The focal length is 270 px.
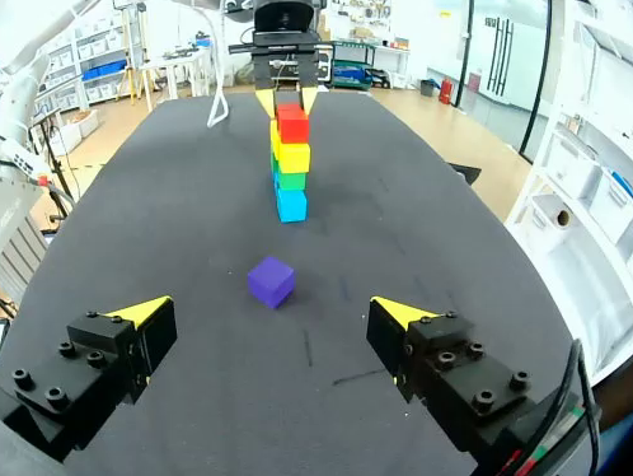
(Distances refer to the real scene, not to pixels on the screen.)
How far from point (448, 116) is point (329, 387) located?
4.100 meters

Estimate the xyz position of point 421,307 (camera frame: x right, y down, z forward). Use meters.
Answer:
(0.107, 0.072, 0.253)

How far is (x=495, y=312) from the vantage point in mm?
249

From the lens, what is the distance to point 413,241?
32.1 cm

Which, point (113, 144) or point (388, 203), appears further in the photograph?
point (113, 144)

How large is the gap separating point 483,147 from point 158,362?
3520 millimetres

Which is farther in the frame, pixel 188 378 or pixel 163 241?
pixel 163 241

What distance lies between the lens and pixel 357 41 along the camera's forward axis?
362.6cm

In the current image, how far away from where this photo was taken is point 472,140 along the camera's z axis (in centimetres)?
275.3

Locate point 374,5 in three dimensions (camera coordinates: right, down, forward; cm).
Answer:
(117.1, -387.5, 324.1)

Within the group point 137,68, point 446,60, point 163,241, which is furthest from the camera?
point 446,60

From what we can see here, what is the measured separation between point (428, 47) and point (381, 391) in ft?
18.509

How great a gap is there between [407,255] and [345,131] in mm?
345

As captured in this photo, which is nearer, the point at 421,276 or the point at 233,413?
the point at 233,413

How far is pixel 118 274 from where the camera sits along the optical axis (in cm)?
23.4

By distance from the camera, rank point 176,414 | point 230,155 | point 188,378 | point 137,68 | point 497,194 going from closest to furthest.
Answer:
point 176,414, point 188,378, point 230,155, point 497,194, point 137,68

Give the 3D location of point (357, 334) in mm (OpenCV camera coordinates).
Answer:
(38, 86, 229)

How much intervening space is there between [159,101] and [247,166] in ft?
12.061

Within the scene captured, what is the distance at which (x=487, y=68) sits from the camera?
3.109 metres

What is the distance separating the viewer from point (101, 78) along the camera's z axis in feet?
8.985

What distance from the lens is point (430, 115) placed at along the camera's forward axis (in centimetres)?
319.6

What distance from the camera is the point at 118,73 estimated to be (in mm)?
2769

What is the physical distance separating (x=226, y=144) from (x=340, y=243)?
0.304 m
